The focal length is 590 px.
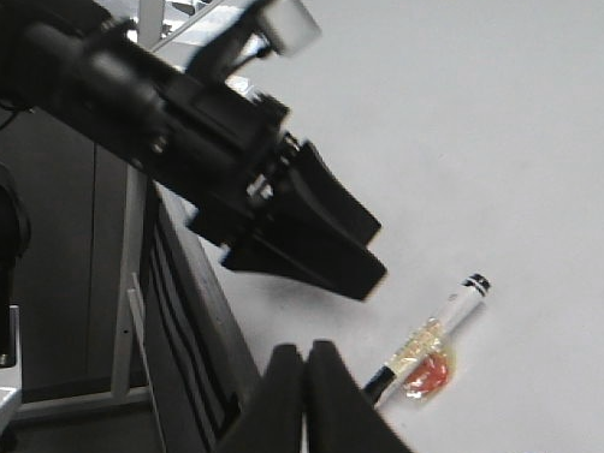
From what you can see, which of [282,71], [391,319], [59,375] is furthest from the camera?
[59,375]

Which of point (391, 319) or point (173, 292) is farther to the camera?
point (173, 292)

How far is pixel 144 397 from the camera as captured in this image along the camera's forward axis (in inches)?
57.81

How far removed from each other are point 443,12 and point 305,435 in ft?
1.890

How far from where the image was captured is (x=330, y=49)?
2.187 feet

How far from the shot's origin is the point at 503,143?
1.478ft

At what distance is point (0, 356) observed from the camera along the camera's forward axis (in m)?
0.526

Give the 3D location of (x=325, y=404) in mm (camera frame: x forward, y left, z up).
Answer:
(87, -3, -26)

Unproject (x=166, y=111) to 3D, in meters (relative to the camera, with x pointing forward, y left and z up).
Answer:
(0.273, 0.063, 0.053)

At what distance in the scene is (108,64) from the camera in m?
0.272

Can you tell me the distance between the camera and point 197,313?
1.920 feet

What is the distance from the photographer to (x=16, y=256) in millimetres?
490

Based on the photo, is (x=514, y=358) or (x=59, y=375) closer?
(x=514, y=358)

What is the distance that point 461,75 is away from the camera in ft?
1.710

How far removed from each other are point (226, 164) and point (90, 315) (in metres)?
1.171

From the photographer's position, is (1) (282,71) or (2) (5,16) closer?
(2) (5,16)

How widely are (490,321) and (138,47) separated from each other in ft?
0.845

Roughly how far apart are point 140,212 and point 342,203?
915mm

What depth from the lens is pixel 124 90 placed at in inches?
10.71

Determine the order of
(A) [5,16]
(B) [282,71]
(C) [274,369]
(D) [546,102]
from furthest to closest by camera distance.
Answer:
1. (B) [282,71]
2. (D) [546,102]
3. (A) [5,16]
4. (C) [274,369]

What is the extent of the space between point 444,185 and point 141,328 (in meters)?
0.893

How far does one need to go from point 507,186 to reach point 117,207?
0.950m

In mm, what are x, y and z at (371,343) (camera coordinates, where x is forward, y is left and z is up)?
(401, -47, -79)
